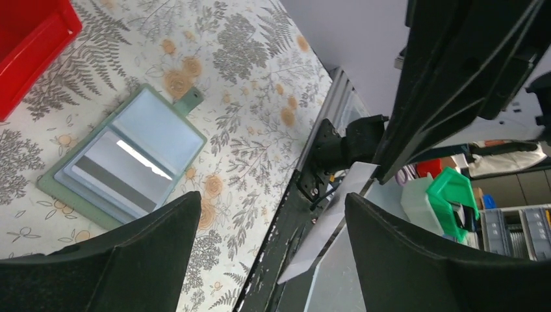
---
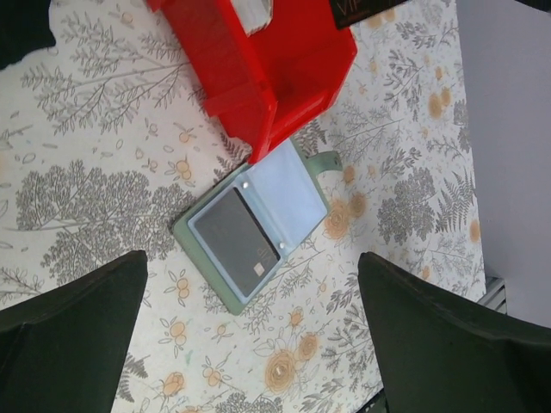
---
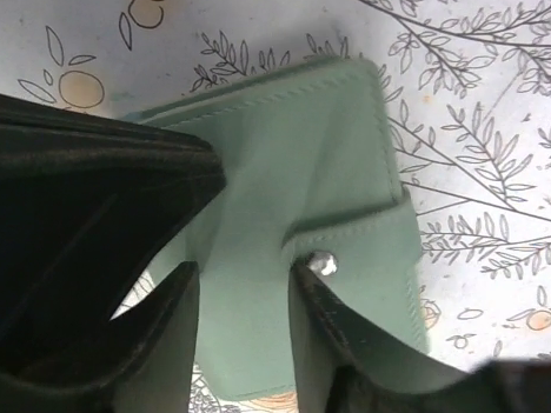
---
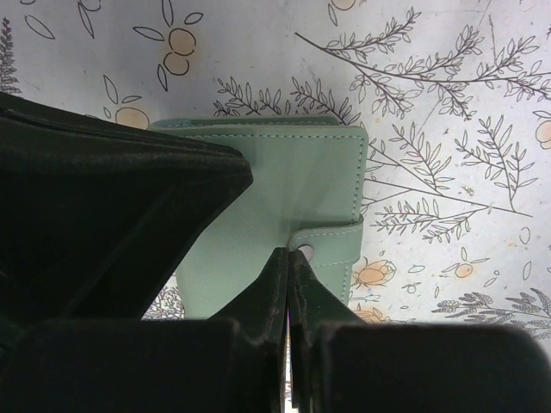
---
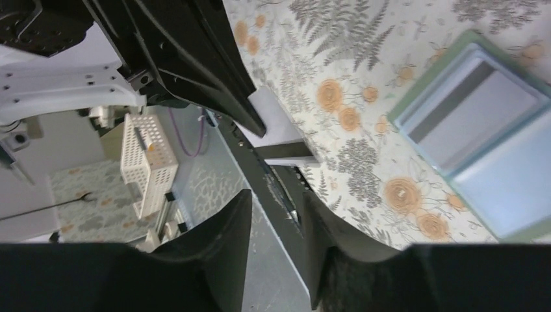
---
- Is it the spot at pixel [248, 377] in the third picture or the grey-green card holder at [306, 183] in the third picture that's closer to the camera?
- In the depth comparison of the spot at pixel [248, 377] in the third picture and the grey-green card holder at [306, 183] in the third picture, the closer one is the grey-green card holder at [306, 183] in the third picture.
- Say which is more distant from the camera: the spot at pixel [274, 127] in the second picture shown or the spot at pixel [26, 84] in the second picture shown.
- Of the spot at pixel [274, 127] in the second picture shown and the spot at pixel [26, 84] in the second picture shown, the one with the larger depth is the spot at pixel [274, 127] in the second picture shown.
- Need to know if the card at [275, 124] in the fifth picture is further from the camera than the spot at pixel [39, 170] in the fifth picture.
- No.
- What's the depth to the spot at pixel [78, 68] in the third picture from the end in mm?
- The distance from the camera to the spot at pixel [78, 68] in the third picture from the end comes out to 138 millimeters.
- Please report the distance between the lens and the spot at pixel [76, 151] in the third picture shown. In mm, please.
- In camera coordinates, the spot at pixel [76, 151] in the third picture shown has a depth of 88 millimeters.
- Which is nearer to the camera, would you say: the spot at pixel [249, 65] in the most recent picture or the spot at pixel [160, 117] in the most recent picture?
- Of the spot at pixel [249, 65] in the most recent picture and the spot at pixel [160, 117] in the most recent picture, the camera is closer to the spot at pixel [249, 65] in the most recent picture.
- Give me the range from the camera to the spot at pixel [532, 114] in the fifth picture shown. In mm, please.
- The camera sees the spot at pixel [532, 114] in the fifth picture shown at a depth of 205 millimeters.
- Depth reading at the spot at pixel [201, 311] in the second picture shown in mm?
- The camera is separated from the spot at pixel [201, 311] in the second picture shown by 310 millimeters.
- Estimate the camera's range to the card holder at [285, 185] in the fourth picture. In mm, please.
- The camera is separated from the card holder at [285, 185] in the fourth picture by 145 millimeters.
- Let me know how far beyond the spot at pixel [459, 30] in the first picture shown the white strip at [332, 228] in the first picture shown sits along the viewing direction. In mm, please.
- Behind the spot at pixel [459, 30] in the first picture shown, at a greater camera distance, sits the white strip at [332, 228] in the first picture shown, by 40 millimeters.
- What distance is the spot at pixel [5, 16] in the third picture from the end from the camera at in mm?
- The estimated depth of the spot at pixel [5, 16] in the third picture from the end from the camera is 130 millimeters.
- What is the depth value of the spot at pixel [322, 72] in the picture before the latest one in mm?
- The depth of the spot at pixel [322, 72] in the picture before the latest one is 139 millimeters.
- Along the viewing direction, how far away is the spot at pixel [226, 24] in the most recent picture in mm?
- The range from the camera to the spot at pixel [226, 24] in the most recent picture is 160 millimeters.
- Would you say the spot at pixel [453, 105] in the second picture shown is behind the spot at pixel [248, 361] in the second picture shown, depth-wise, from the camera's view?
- Yes.
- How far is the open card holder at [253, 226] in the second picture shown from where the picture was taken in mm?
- The open card holder at [253, 226] in the second picture shown lies at roughly 334 millimeters from the camera.
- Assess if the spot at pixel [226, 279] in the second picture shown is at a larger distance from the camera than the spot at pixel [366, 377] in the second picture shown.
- No.
